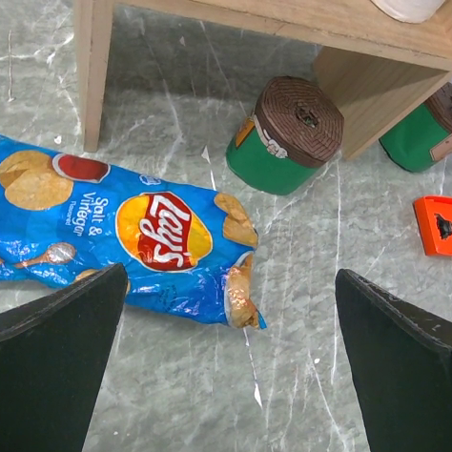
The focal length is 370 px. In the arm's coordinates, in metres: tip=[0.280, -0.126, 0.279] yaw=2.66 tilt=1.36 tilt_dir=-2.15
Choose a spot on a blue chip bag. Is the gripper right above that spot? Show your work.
Blue chip bag: pixel (49, 216)
Going straight down, the gripper lands at: (129, 355)
Offset right in the image ≈ -0.096 m
Offset up in the image ≈ 0.110 m
Image right, in the arm's axes = (cos(yaw), sin(yaw)) = (cos(2.66), sin(2.66)) = (-0.886, 0.463)
Image up, in the arm's axes = (-sin(yaw), cos(yaw)) = (-0.463, -0.886)
Move = offset right × image right + offset up × image up = -0.096 × (-0.886, 0.463) + 0.110 × (-0.463, -0.886) = (0.034, -0.142) m
Goal = tip + move = (0.280, -0.126) + (0.034, -0.142) = (0.314, -0.268) m
Length of the move = √(0.034² + (-0.142)²) = 0.146 m
Lined up (within 0.02 m)? 0.146 ≥ 0.02, so no
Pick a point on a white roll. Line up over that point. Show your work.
White roll: pixel (420, 13)
Going straight down, the gripper lands at: (129, 355)
Offset right in the image ≈ 0.219 m
Offset up in the image ≈ 0.333 m
Image right, in the arm's axes = (cos(yaw), sin(yaw)) = (cos(2.66), sin(2.66)) = (-0.886, 0.463)
Image up, in the arm's axes = (-sin(yaw), cos(yaw)) = (-0.463, -0.886)
Move = offset right × image right + offset up × image up = 0.219 × (-0.886, 0.463) + 0.333 × (-0.463, -0.886) = (-0.348, -0.194) m
Goal = tip + move = (0.280, -0.126) + (-0.348, -0.194) = (-0.068, -0.320) m
Length of the move = √((-0.348)² + (-0.194)²) = 0.398 m
Lined up before the move (within 0.02 m)? 0.398 ≥ 0.02, so no
